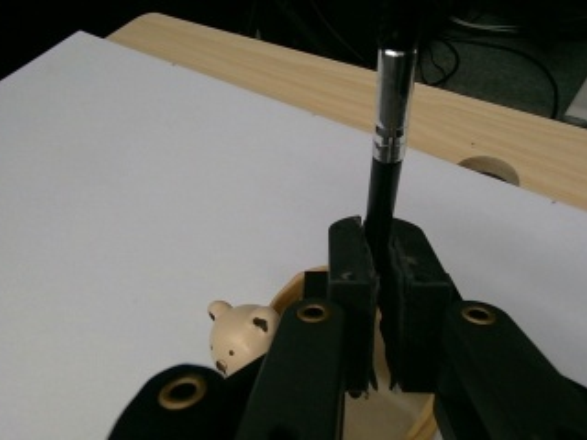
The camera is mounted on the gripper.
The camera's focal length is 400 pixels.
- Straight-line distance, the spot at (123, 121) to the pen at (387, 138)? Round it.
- About 38 centimetres apart.
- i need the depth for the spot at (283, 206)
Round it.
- 29 centimetres from the camera.
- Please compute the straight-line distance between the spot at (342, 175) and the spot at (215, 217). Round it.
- Looks like 10 centimetres.
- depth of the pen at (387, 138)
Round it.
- The depth is 8 centimetres.
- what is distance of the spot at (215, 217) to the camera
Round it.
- The depth is 30 centimetres.
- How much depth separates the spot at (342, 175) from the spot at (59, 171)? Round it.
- Depth difference is 9 centimetres.
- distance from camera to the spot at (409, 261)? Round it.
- Approximately 8 centimetres.
